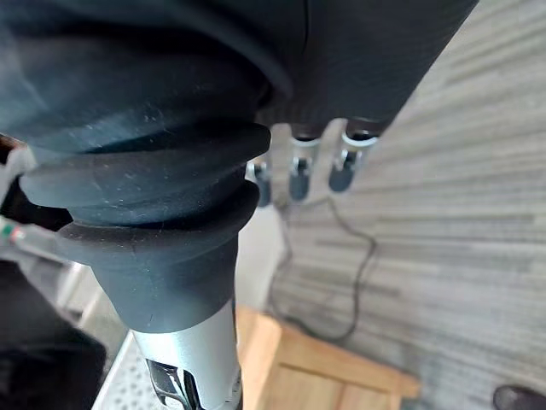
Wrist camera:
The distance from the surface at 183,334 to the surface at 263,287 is 96.4 cm.
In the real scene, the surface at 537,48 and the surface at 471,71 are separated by 14.7 cm, point to point.
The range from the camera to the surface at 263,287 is 100.3 cm.
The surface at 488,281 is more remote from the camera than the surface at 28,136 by 48.0 cm.
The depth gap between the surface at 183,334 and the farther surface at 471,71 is 65.9 cm.
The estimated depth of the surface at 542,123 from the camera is 56.2 cm.
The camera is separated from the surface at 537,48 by 62.5 cm.
